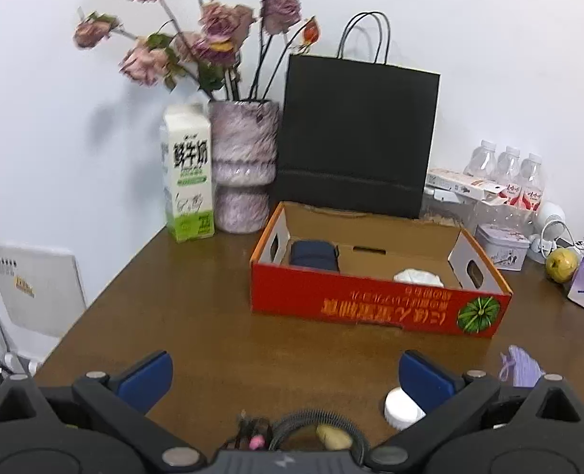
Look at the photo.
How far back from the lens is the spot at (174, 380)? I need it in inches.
12in
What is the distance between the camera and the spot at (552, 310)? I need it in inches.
19in
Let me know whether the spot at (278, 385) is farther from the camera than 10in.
Yes
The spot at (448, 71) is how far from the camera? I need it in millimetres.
592mm
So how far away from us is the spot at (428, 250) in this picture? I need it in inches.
24in
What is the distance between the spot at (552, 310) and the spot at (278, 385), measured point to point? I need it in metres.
0.48m
